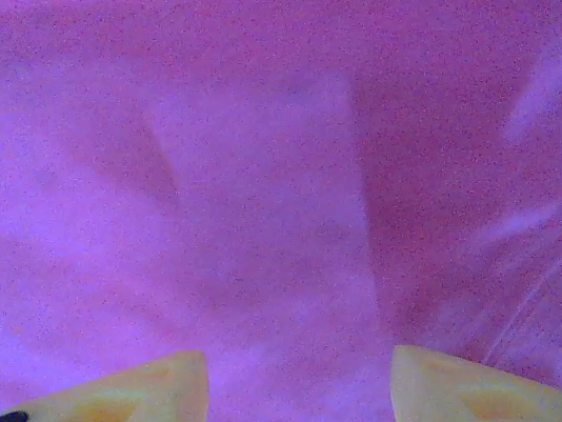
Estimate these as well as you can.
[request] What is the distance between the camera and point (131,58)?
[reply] 96 mm
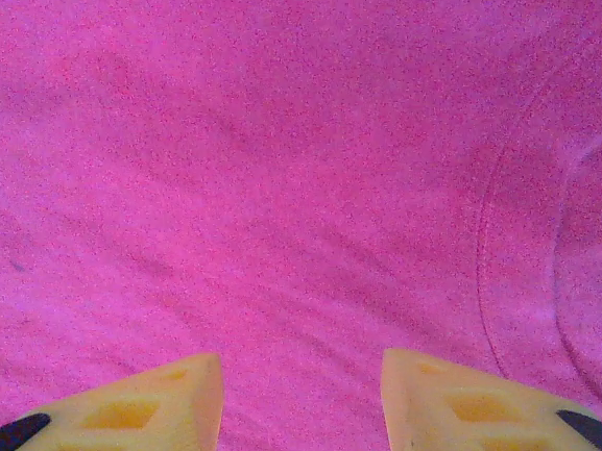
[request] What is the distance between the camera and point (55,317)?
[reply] 188 mm
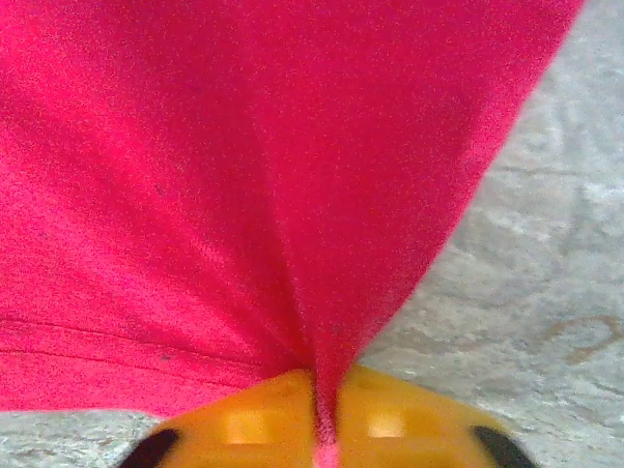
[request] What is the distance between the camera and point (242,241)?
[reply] 75 mm
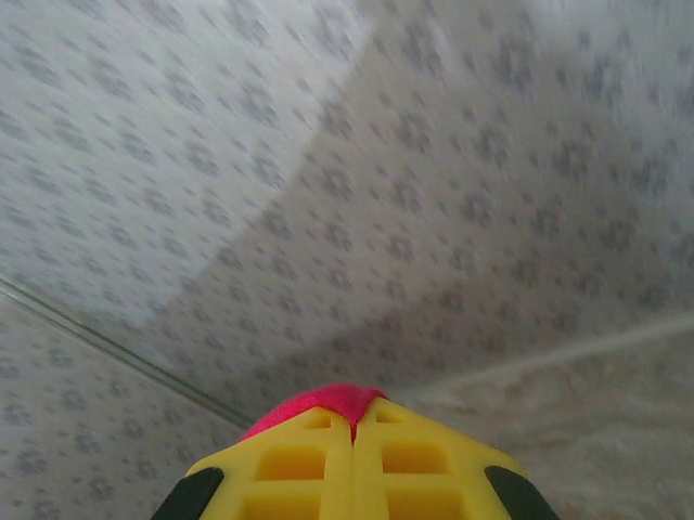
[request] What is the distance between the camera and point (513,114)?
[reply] 426 mm
